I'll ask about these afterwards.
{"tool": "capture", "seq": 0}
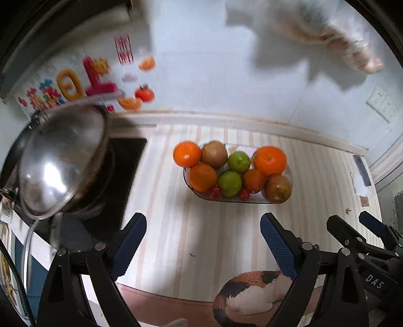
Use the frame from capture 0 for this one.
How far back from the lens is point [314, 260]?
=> 5.4 cm
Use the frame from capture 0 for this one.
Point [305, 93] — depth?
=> 31.2 cm
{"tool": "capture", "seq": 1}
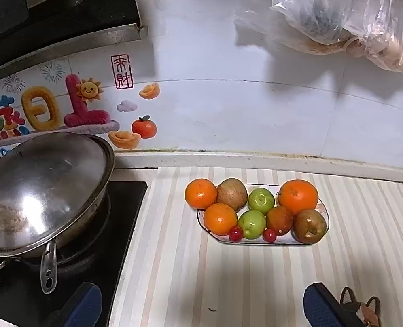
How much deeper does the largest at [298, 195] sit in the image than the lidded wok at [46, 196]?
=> 12.1 cm
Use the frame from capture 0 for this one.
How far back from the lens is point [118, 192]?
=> 34.5 cm
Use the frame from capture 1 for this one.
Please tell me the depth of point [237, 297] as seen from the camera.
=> 36.2 cm
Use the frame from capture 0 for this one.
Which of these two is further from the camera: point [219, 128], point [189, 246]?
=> point [219, 128]
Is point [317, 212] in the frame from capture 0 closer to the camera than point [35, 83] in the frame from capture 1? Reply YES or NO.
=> YES
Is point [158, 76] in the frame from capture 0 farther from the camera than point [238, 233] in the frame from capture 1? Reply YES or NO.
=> NO
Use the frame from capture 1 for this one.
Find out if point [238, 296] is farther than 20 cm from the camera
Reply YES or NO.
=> YES
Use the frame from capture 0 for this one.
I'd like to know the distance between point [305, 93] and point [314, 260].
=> 42.7 cm
